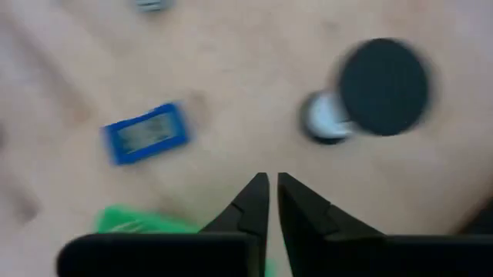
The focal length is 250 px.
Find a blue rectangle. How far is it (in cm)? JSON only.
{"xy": [146, 133], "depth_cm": 20.1}
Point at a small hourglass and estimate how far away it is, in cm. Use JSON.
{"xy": [384, 86], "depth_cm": 11.4}
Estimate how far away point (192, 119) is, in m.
0.21
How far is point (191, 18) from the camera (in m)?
0.22
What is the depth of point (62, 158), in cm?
21.7
